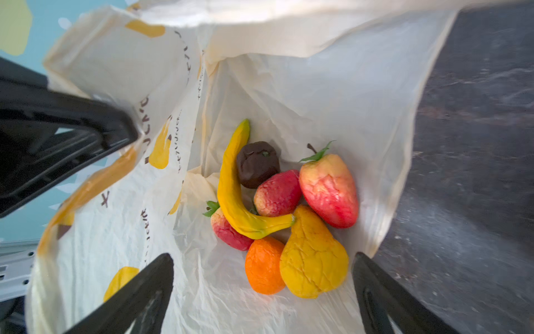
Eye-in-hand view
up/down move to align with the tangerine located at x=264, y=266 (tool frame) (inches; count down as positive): 4.4
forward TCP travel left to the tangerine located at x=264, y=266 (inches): 3.3
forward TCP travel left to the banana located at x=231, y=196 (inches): 5.4
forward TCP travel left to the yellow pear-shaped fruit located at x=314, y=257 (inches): 2.3
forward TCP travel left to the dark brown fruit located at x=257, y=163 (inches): 6.1
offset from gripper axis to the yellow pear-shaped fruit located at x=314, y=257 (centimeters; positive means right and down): 4.7, 6.6
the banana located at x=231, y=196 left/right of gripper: left
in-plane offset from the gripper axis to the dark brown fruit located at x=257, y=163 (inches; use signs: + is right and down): -0.4, 0.9
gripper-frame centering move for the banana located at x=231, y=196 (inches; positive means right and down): -1.7, 2.3
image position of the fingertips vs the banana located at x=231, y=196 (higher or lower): lower
